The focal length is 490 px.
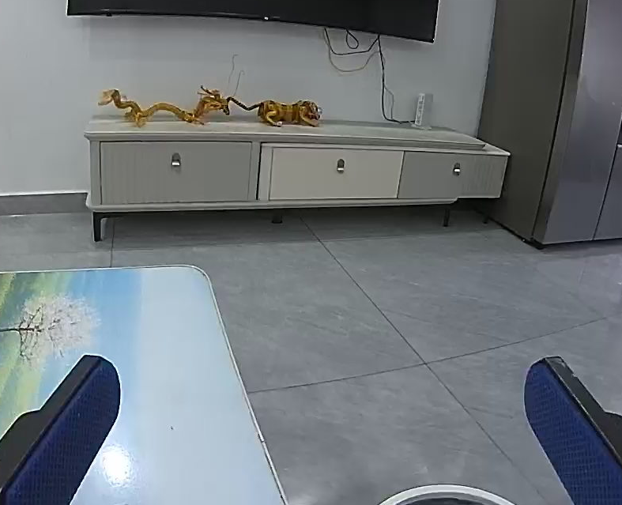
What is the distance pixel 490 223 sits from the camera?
2328mm

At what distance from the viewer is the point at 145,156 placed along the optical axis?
5.326 feet

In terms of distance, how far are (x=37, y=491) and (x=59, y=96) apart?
1991 millimetres

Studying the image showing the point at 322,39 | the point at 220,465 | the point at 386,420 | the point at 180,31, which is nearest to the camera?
the point at 220,465

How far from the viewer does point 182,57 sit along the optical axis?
178.2cm

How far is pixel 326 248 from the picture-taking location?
1.867 metres

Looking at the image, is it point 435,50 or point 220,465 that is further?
point 435,50

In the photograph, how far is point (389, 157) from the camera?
1961mm

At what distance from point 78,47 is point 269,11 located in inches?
30.66

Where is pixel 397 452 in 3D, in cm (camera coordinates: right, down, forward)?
(18.1, 42.5, 96.0)

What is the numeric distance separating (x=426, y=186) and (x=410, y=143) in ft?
0.726

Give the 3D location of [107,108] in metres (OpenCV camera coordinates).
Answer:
(-0.807, -0.558, 1.747)

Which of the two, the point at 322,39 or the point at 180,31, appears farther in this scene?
the point at 322,39

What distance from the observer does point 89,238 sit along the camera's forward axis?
170.5 centimetres

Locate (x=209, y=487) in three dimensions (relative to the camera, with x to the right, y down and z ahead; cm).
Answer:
(-7.4, 17.1, 32.0)

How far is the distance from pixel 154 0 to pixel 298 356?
54.51 inches

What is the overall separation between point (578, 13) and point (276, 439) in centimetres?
194.9

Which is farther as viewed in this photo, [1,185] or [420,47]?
[420,47]

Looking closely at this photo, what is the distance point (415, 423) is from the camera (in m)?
1.046

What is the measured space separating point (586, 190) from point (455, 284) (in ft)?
3.013

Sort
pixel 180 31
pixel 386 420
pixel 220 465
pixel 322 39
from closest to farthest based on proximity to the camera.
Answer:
pixel 220 465
pixel 386 420
pixel 180 31
pixel 322 39

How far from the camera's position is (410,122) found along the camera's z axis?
2247 mm

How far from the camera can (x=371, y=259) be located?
182.5cm
